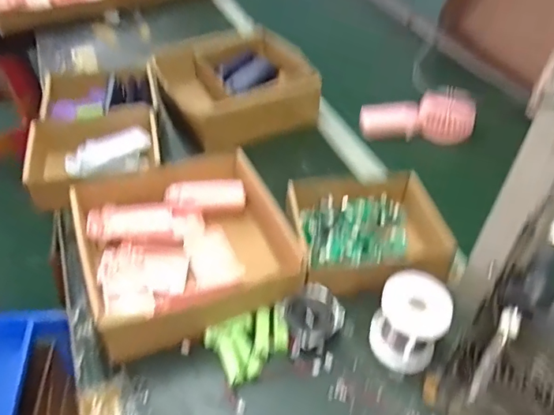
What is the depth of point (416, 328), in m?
0.457
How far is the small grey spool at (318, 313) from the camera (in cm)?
50.9
